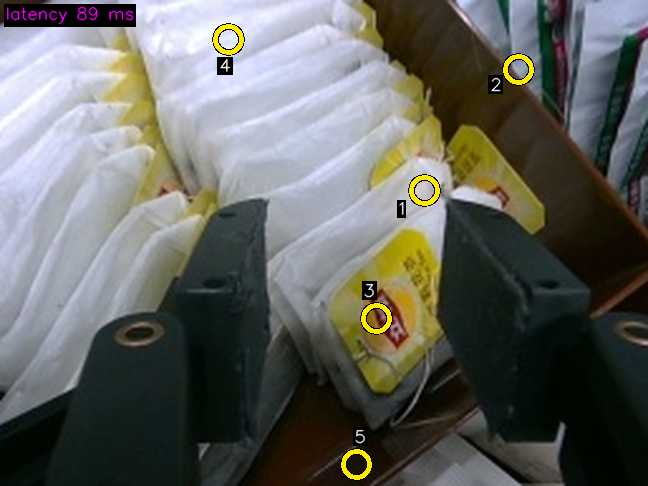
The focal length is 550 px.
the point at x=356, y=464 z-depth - 11.4 cm.
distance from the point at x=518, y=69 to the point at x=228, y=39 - 6.8 cm.
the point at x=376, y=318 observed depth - 12.0 cm.
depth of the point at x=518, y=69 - 13.0 cm.
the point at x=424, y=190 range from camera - 12.9 cm.
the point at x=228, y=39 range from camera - 12.8 cm.
